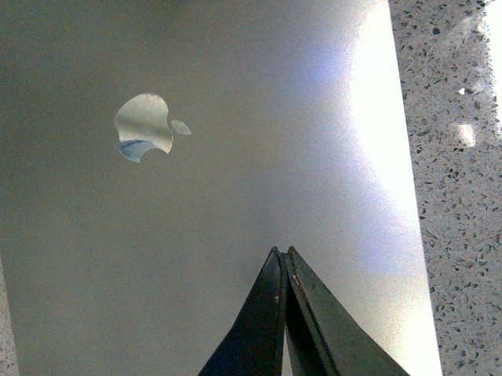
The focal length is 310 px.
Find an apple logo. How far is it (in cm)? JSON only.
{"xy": [140, 121], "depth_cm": 15.2}
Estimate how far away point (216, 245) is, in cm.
14.0
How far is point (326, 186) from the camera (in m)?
0.121
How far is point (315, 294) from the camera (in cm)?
7.6
